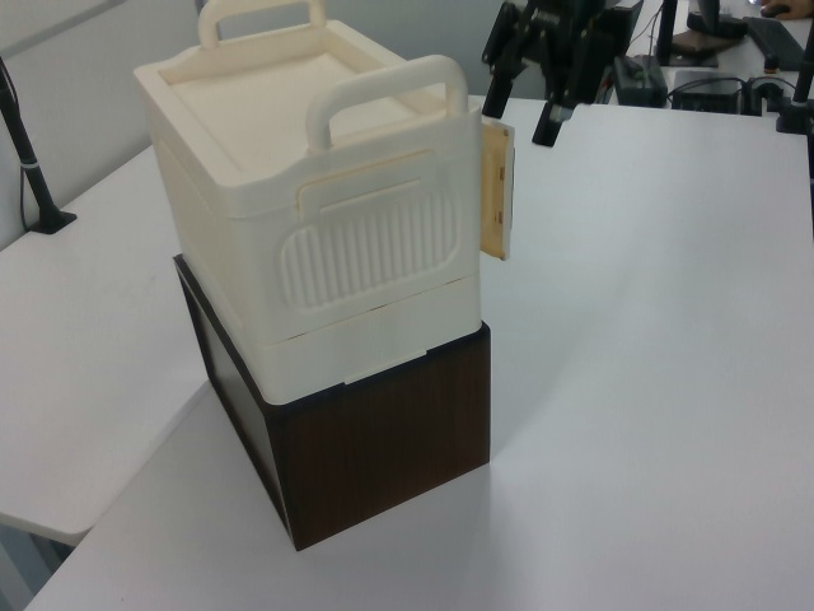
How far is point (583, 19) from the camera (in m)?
0.668
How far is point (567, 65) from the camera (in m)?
0.698
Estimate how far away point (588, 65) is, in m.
0.653
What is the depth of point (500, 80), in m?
0.755
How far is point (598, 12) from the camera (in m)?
0.676
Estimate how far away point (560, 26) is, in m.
0.675
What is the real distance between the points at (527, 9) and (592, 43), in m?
0.099
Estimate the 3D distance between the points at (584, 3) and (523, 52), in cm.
7.5
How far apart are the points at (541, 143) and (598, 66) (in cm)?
8.1
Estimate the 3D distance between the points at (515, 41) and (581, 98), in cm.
10.0
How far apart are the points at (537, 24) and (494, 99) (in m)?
0.086
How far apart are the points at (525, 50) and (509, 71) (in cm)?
4.4
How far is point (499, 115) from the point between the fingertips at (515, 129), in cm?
4.3
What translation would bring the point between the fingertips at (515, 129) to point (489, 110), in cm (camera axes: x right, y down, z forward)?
-2.3, -2.5, 2.7
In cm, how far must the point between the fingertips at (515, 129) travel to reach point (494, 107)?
4.3
